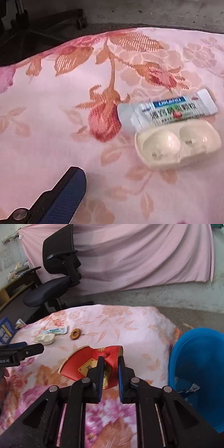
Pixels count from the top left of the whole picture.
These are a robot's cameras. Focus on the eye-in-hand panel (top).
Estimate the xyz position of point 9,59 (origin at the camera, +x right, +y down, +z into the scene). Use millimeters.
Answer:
(-438, -203, 783)

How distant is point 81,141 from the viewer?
5.39 inches

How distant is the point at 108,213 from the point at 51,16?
97.7 centimetres

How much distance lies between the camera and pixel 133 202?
0.11 m

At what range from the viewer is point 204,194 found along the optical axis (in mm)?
112

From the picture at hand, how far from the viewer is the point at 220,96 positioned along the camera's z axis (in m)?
0.17

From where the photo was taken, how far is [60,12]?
3.305 feet

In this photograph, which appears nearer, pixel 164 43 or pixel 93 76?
pixel 93 76

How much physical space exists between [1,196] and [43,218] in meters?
0.06

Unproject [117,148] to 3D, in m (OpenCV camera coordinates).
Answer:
(0.003, 0.023, 0.135)

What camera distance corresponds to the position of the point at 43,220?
7.3 centimetres

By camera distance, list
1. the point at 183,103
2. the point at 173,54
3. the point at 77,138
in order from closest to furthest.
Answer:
the point at 77,138 < the point at 183,103 < the point at 173,54

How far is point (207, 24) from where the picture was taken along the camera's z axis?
97.0 centimetres

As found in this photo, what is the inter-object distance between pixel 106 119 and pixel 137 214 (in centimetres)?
6.9

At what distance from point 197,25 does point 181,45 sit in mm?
958

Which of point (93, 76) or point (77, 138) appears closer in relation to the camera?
point (77, 138)

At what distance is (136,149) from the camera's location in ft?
0.44
